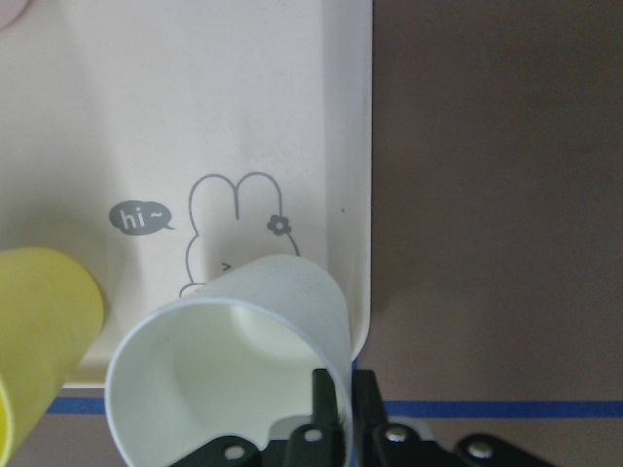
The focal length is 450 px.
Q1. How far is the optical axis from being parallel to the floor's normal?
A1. around 15 degrees

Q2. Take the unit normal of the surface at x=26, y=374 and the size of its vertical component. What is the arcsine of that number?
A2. around 9 degrees

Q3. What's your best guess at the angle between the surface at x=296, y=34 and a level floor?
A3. around 1 degree

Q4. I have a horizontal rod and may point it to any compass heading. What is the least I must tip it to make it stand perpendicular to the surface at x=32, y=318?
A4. around 7 degrees

